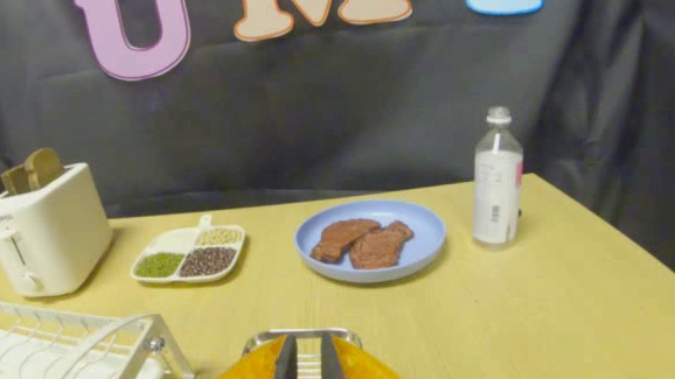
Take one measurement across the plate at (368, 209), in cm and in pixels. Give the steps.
True span ≈ 20.3 cm
Opposite edges: (296, 241), (443, 241)
Span in the image = 443 - 296 = 147 px
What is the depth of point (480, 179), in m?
0.455
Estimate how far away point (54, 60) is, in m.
0.758
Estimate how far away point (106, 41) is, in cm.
74.2
